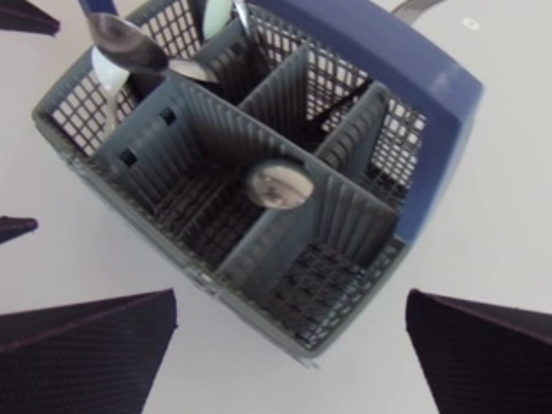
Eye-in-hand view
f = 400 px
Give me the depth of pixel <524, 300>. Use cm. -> 26.3 cm
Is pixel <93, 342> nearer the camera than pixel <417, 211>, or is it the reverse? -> pixel <93, 342>
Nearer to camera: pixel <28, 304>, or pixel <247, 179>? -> pixel <247, 179>
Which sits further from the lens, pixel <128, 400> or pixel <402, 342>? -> pixel <402, 342>
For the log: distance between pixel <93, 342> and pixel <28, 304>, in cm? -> 29.5 cm
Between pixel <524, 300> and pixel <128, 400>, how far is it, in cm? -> 29.7 cm
